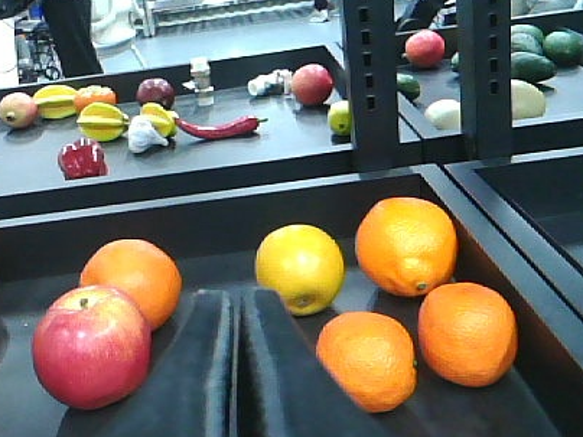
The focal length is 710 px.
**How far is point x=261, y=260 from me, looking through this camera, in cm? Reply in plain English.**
Its depth is about 68.4 cm.

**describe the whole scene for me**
A dark gripper reaches into a black bin holding a red apple and several orange and yellow citrus-like fruits. Behind it is a dark shelf with more produce, including a red chili, a white garlic-like bulb and some yellow ridged fruits. Dark posts stand at the right, with green produce beyond them and part of a room at the top.

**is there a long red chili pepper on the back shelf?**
Yes, a red chili pepper is lying on the back shelf.

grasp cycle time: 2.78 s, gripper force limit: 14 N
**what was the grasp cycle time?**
2.78 s

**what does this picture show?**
A dark gripper over a black bin of round fruit, with more produce on shelves behind it.

